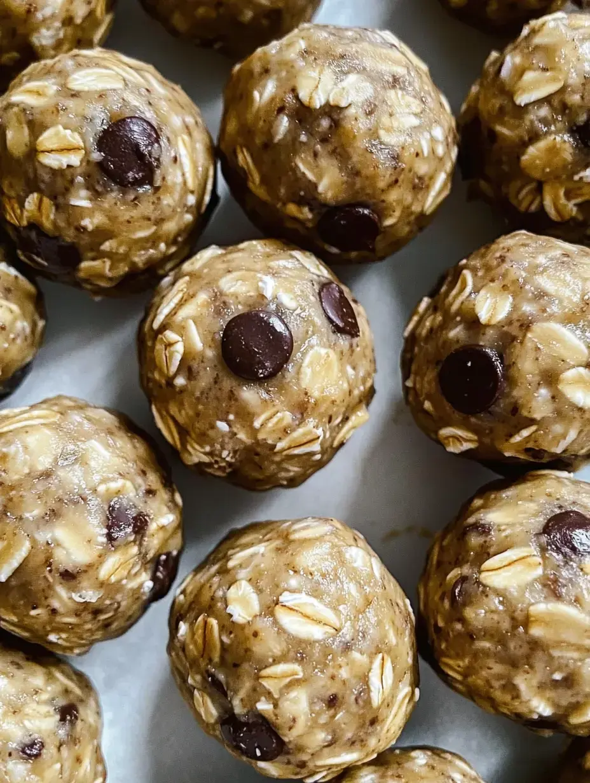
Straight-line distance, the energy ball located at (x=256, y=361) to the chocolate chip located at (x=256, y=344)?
0.2 cm.
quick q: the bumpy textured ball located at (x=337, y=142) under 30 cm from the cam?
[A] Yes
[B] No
A
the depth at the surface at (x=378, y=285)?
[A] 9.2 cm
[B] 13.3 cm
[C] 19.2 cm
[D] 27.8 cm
C
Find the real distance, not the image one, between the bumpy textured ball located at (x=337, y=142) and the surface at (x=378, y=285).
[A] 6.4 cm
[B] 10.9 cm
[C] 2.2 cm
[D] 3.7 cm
D
